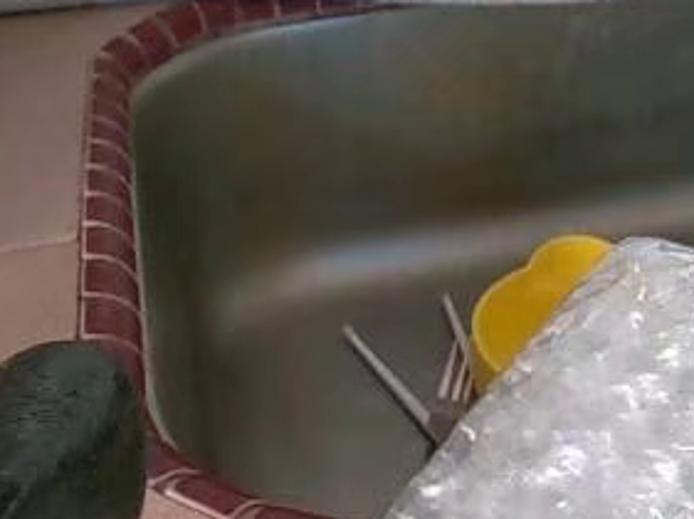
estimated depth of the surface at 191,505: 21 cm.
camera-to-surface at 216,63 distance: 45 cm.
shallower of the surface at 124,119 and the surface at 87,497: The surface at 87,497.
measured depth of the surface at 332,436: 45 cm.
